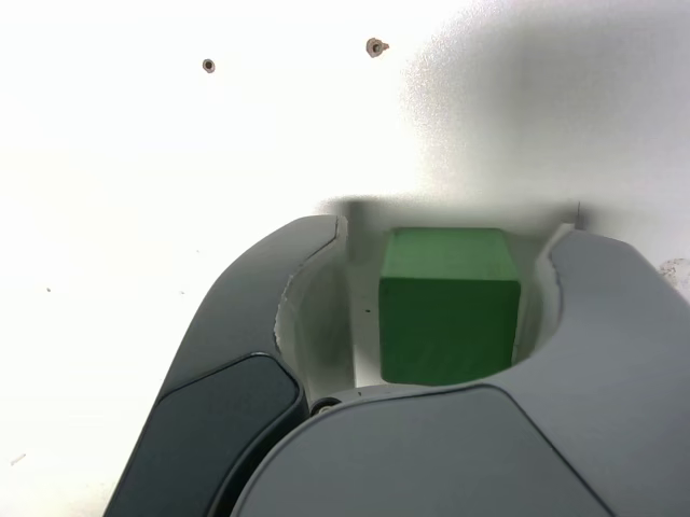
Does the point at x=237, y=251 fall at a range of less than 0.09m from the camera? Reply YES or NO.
NO.
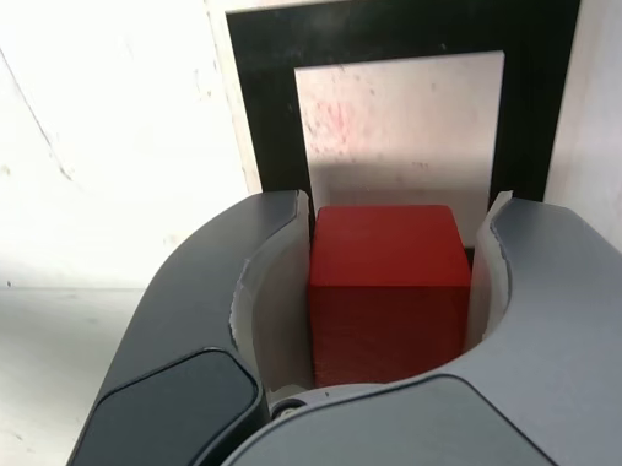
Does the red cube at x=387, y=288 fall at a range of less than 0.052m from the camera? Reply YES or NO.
NO.
